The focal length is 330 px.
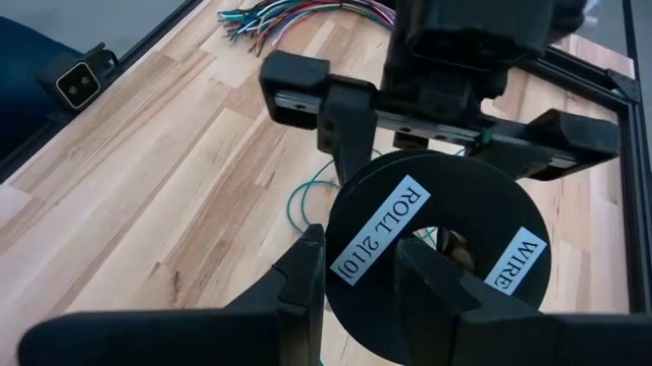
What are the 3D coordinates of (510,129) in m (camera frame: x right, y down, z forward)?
(0.098, -0.029, 0.175)

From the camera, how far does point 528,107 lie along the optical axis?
1.802ft

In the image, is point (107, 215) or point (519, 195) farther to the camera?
point (107, 215)

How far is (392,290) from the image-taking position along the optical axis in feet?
0.329

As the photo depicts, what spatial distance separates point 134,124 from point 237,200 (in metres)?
0.163

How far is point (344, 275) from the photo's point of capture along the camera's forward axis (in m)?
0.104

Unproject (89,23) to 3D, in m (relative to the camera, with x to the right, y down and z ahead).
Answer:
(-1.019, -0.687, 1.393)

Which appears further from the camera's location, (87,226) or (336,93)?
(87,226)

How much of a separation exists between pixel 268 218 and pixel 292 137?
11.7 centimetres

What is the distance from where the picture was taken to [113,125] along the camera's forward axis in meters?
0.396

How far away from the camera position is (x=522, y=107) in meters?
0.547

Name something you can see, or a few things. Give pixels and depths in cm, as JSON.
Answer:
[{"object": "black spool", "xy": [458, 193], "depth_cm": 10.4}]

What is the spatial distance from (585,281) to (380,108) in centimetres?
42.4

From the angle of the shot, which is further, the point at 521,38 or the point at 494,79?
the point at 494,79

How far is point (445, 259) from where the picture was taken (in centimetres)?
8.0

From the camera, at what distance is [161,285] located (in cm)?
32.8

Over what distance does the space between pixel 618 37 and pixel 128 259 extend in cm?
304.2

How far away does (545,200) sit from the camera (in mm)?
466
